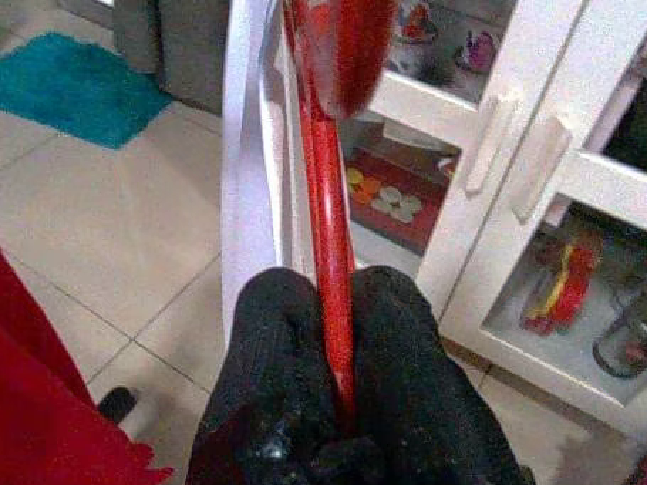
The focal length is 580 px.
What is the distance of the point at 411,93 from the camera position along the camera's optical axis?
0.747 metres

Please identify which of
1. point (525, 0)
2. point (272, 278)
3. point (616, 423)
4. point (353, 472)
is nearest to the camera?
point (353, 472)

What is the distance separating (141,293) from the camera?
41.38 inches

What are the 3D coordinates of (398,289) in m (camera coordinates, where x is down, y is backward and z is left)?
(0.007, -0.087, -0.011)

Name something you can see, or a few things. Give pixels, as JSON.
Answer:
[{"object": "red hanger", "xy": [323, 194]}]

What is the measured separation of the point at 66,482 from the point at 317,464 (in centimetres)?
46.3

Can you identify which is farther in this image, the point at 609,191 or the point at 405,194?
the point at 405,194

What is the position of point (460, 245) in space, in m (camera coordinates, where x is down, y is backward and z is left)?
(0.005, -0.856, -0.195)

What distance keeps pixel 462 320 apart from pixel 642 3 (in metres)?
0.547

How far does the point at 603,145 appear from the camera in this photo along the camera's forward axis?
665 millimetres

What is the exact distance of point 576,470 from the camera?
949 mm

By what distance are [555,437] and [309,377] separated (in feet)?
3.370

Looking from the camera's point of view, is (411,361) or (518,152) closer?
(411,361)

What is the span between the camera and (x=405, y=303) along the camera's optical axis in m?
0.083

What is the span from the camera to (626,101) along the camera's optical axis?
2.048 feet

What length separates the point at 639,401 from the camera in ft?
2.900

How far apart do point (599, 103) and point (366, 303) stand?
2.015 ft

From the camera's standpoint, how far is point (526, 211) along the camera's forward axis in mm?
734
